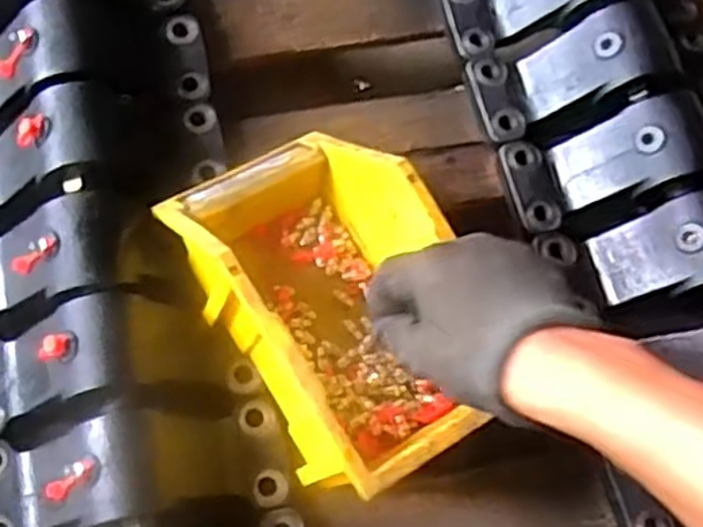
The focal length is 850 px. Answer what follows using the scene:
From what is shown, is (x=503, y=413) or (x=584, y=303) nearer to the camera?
(x=503, y=413)

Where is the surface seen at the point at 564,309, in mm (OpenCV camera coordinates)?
(107, 24, 451)

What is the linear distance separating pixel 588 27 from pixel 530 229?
16.8cm

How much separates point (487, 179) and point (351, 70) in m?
0.23

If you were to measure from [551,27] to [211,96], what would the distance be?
294 mm

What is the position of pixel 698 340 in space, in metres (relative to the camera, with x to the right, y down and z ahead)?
(0.251, 0.057, 0.663)

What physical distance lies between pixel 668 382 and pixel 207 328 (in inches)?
12.78

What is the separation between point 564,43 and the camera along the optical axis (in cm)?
73.2

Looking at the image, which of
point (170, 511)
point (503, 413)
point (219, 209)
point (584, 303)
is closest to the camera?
point (503, 413)

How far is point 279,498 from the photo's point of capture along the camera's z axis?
0.60 m

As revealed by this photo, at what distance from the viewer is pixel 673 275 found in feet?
2.20

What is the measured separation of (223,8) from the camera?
74.6 centimetres

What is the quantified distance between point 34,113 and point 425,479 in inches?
15.48

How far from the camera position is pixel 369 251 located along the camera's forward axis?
663 millimetres

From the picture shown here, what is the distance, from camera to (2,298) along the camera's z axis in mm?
610

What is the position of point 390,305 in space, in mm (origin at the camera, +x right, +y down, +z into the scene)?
(22, 24, 499)

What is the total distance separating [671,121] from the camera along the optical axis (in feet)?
2.24

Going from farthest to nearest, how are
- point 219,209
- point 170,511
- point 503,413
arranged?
point 219,209 > point 170,511 > point 503,413

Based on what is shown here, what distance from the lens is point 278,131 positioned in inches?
28.52

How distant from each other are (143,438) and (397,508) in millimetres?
196

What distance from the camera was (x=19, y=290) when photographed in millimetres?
611

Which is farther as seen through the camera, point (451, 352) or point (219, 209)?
point (219, 209)
